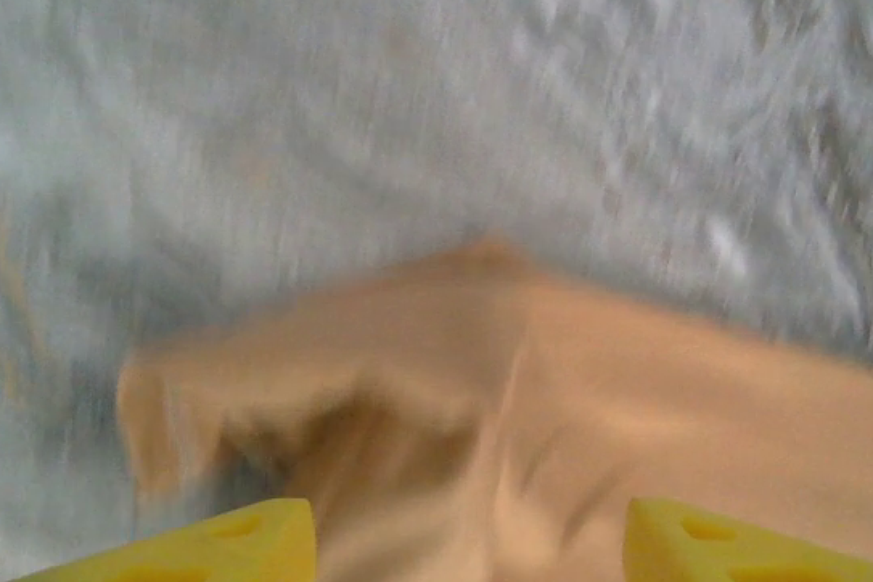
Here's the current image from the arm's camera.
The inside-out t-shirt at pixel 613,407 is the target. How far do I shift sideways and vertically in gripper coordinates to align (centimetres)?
right 5.2 centimetres and down 6.1 centimetres
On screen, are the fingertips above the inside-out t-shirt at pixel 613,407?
no
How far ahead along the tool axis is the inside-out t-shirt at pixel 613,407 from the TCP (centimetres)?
approx. 11.8 centimetres
